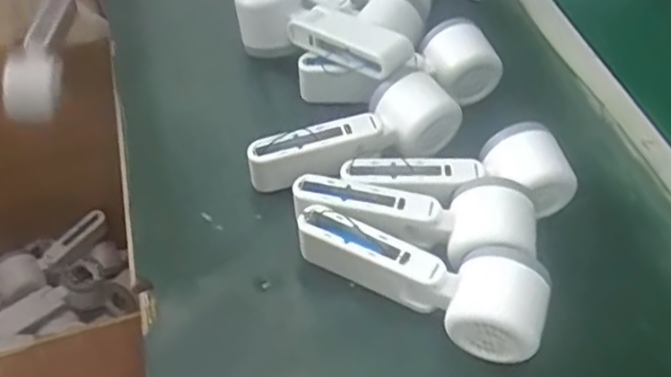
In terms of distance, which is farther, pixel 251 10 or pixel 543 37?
pixel 543 37

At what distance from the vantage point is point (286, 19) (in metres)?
0.55

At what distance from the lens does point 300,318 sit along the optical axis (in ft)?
1.39

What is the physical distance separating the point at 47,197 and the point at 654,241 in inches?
30.57

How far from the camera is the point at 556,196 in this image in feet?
1.54

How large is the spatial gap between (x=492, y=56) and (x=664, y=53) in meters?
0.22

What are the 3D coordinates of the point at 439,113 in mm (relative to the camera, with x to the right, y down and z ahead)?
(79, -57, 496)

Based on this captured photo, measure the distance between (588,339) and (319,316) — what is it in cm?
17.8

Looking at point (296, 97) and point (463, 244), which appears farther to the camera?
point (296, 97)

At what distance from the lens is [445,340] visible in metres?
0.41

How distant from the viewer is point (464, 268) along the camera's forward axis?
41.6 centimetres

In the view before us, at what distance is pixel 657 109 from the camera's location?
2.034 ft

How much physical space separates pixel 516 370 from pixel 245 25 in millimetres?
349

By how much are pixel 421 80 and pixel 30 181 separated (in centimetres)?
59.6

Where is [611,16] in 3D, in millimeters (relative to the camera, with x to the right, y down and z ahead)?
(290, -180, 682)

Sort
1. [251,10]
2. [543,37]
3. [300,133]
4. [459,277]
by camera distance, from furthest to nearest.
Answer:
[543,37]
[251,10]
[300,133]
[459,277]

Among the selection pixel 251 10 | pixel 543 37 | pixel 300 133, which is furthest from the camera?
pixel 543 37

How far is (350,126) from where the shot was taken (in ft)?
1.59

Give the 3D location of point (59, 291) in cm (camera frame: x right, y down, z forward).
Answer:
(-37.4, 13.9, 88.0)

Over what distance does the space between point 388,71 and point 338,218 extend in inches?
5.43

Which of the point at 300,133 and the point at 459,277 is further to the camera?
the point at 300,133

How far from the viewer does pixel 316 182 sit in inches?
17.71

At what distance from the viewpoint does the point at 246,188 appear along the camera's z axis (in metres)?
0.49
